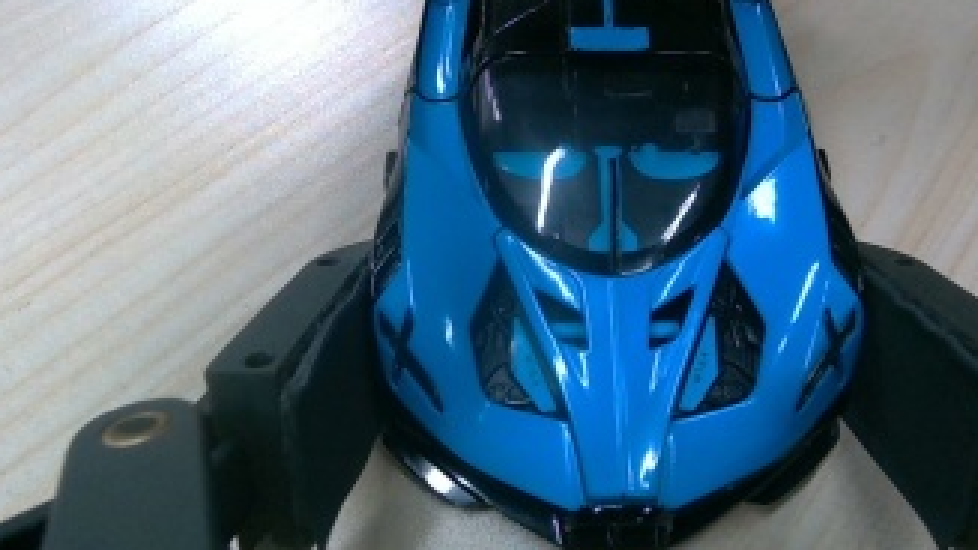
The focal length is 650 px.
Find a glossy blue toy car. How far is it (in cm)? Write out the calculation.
Pixel: (617, 267)
Edge pixels: (384, 215), (841, 215)
Size in pixels = 841 - 384 = 457 px
True size ≈ 5.9 cm
Distance from the camera = focal length * true size / size in pixels = 650 * 5.9 / 457 = 8.4 cm
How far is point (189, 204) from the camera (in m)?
0.123
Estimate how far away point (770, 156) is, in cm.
8.6
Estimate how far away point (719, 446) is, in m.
0.077
